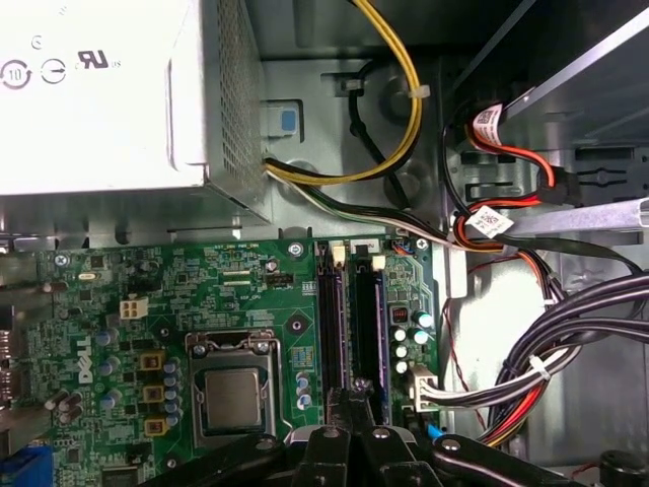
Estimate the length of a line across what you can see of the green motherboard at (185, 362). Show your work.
Physical span ~ 23.3 cm
Endpoints: (29, 371), (436, 349)
Apparent span = sqrt((436 - 29)**2 + (371 - 349)**2) = 408 px
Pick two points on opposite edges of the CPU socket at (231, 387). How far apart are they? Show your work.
Physical span ~ 4.9 cm
Endpoints: (193, 391), (280, 384)
Apparent span = sqrt((280 - 193)**2 + (391 - 384)**2) = 87 px
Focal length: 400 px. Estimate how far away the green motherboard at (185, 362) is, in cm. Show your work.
Depth = focal length * physical span / apparent span = 400 * 23.3 / 408 = 22.8 cm
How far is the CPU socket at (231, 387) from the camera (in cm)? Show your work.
Depth = focal length * physical span / apparent span = 400 * 4.9 / 87 = 22.5 cm
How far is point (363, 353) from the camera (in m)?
0.223
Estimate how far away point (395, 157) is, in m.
0.186
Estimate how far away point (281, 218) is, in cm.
24.1
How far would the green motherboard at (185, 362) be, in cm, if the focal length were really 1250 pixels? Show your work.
Depth = focal length * physical span / apparent span = 1250 * 23.3 / 408 = 71.4 cm
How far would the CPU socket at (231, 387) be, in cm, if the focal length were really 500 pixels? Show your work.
Depth = focal length * physical span / apparent span = 500 * 4.9 / 87 = 28.2 cm
